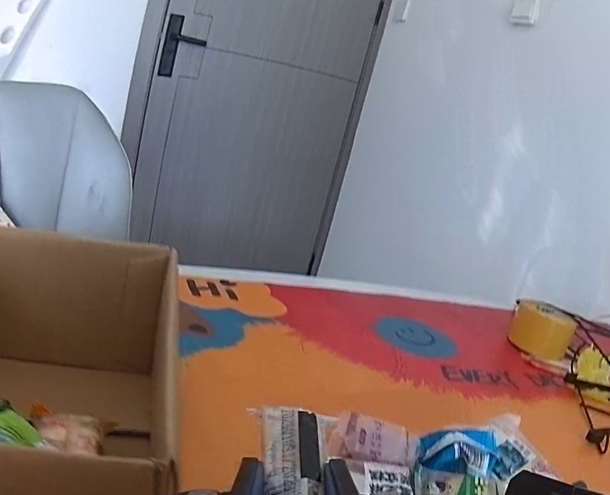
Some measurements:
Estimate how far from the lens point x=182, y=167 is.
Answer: 190.3 cm
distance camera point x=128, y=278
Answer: 32.8 cm
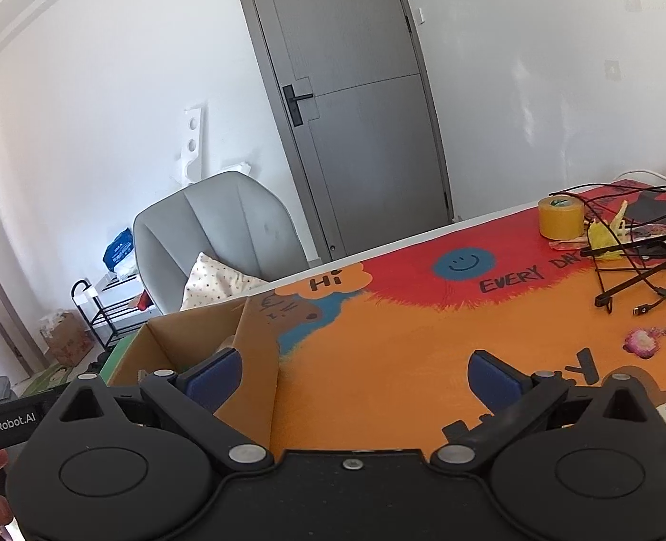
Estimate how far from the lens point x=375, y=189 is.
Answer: 197.7 cm
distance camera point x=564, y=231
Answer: 45.4 cm
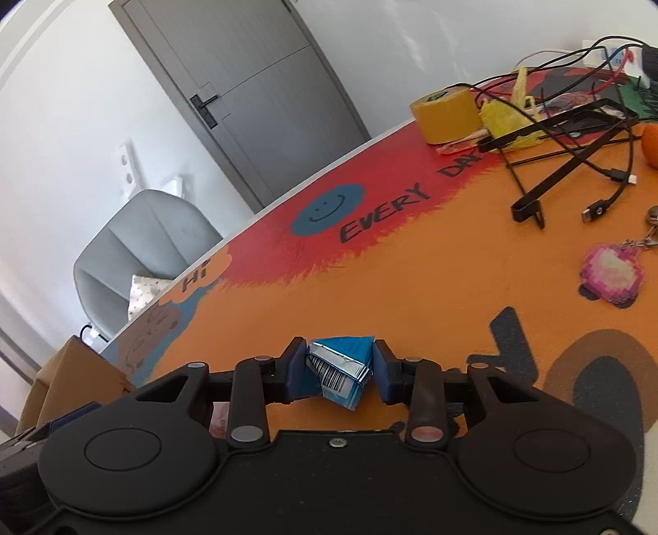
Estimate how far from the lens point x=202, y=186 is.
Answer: 163.8 cm
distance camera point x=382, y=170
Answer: 34.5 cm
